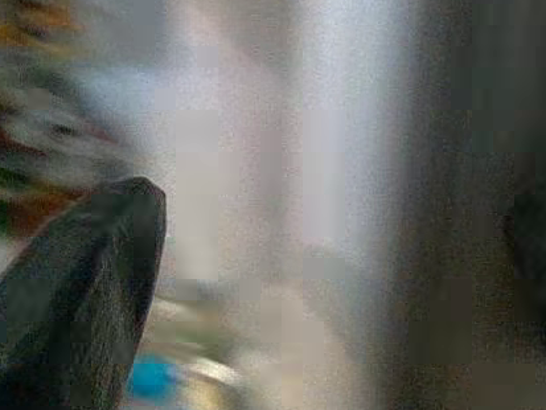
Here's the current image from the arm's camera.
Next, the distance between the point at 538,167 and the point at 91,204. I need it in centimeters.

7 cm

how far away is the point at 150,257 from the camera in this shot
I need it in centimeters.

9 cm

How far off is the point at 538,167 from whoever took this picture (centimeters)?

9 cm

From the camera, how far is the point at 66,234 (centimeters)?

8 cm

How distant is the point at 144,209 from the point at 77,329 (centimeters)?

3 cm

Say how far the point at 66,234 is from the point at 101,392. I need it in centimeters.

2 cm

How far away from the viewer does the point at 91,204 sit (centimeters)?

8 cm

